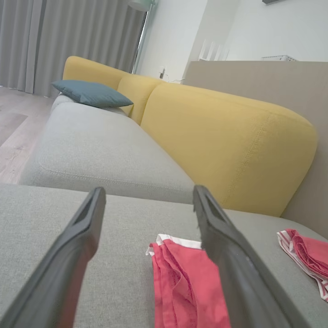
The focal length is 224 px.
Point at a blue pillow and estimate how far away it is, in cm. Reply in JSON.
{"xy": [90, 93], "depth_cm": 162.4}
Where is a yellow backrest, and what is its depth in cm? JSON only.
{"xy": [230, 145], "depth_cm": 74.4}
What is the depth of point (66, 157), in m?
0.643
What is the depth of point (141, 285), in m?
0.277
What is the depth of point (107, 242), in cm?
32.7
